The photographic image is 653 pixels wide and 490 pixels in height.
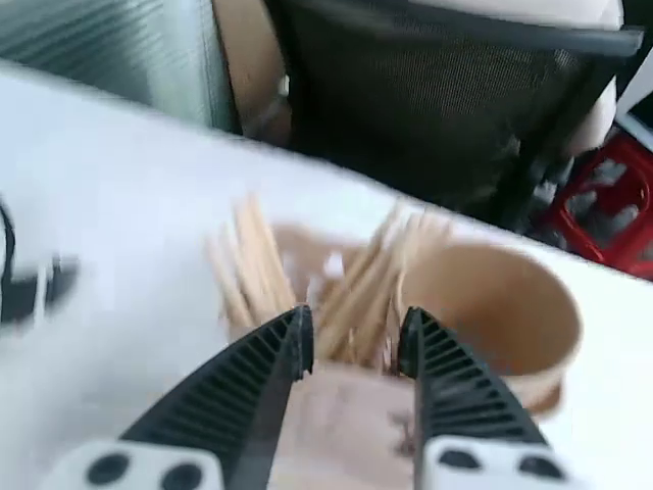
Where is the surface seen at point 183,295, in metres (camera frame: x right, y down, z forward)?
(-0.122, 0.050, 0.410)

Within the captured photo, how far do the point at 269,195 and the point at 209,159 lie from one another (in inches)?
3.48

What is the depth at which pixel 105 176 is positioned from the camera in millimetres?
498

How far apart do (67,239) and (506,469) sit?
0.457m

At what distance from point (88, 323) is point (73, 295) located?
0.034 meters

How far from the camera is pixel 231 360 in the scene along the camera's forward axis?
0.106 metres

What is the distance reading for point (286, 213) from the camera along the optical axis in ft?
1.573

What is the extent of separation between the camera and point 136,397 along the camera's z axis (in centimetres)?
34.8

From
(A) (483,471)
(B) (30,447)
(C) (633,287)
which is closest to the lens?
(A) (483,471)

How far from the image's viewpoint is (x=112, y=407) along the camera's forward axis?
34.2 centimetres

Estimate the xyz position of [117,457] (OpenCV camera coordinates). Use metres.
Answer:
(-0.033, 0.036, 0.076)

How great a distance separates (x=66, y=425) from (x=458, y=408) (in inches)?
13.14

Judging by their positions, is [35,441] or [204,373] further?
[35,441]

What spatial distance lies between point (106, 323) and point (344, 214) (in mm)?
244

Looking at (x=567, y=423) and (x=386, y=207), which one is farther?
(x=386, y=207)

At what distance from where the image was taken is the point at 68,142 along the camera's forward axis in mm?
528

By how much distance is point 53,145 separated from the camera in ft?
1.718

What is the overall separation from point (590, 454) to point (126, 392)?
347 mm

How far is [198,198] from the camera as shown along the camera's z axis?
48.5 cm

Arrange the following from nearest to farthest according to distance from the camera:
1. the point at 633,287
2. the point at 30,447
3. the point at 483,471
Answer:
the point at 483,471
the point at 30,447
the point at 633,287

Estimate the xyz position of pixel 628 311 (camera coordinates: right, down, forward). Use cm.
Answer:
(28.1, 6.7, 42.5)

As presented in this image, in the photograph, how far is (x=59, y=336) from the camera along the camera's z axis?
0.377 m
